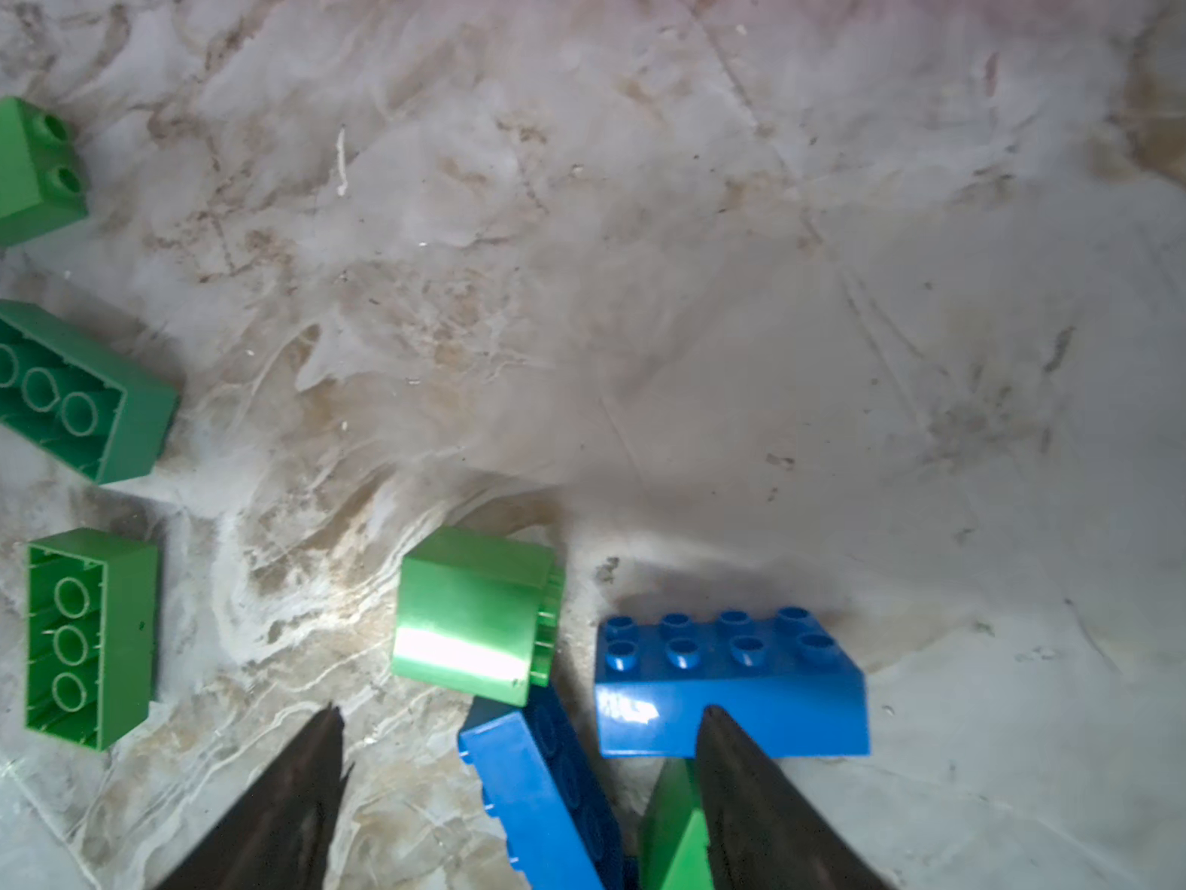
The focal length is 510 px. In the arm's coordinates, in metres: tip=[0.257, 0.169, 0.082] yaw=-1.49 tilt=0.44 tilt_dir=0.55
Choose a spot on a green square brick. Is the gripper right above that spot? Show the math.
Green square brick: pixel (473, 614)
Spot straight below the gripper: (548, 637)
Error right in the image ≈ -0.020 m
Error up in the image ≈ 0.007 m
Image right, in the arm's axes = (cos(yaw), sin(yaw)) = (cos(-1.49), sin(-1.49)) = (0.081, -0.997)
Image up, in the arm's axes = (-sin(yaw), cos(yaw)) = (0.997, 0.081)
Move = error right × image right + error up × image up = -0.020 × (0.081, -0.997) + 0.007 × (0.997, 0.081) = (0.005, 0.021) m
Target = tip + move = (0.257, 0.169) + (0.005, 0.021) = (0.262, 0.190) m
Length of the move = √(0.005² + 0.021²) = 0.022 m
Lined up (within 0.02 m)? 0.022 ≥ 0.02, so no
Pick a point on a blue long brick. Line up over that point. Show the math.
Blue long brick: pixel (731, 680)
Spot straight below the gripper: (548, 637)
Error right in the image ≈ 0.046 m
Error up in the image ≈ -0.005 m
Image right, in the arm's axes = (cos(yaw), sin(yaw)) = (cos(-1.49), sin(-1.49)) = (0.081, -0.997)
Image up, in the arm's axes = (-sin(yaw), cos(yaw)) = (0.997, 0.081)
Move = error right × image right + error up × image up = 0.046 × (0.081, -0.997) + (-0.005) × (0.997, 0.081) = (-0.001, -0.046) m
Target = tip + move = (0.257, 0.169) + (-0.001, -0.046) = (0.256, 0.123) m
Length of the move = √((-0.001)² + (-0.046)²) = 0.046 m
Lined up before the move (within 0.02 m)? 0.046 ≥ 0.02, so no
